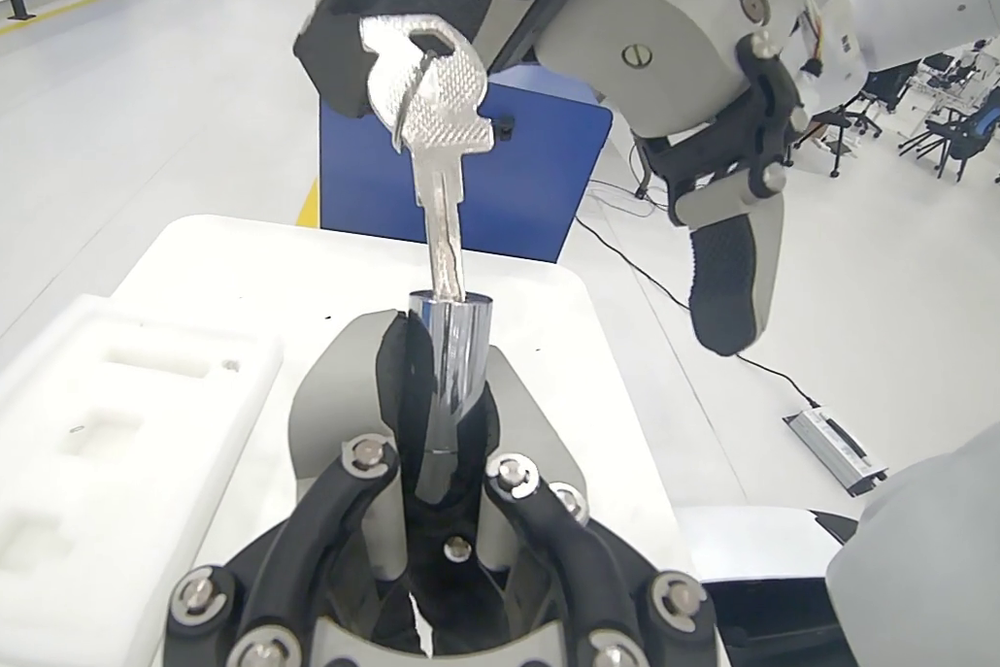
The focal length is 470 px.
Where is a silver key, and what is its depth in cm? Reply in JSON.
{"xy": [427, 96], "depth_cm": 10.1}
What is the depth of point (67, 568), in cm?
28.7
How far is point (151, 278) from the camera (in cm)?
53.8
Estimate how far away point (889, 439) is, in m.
1.516
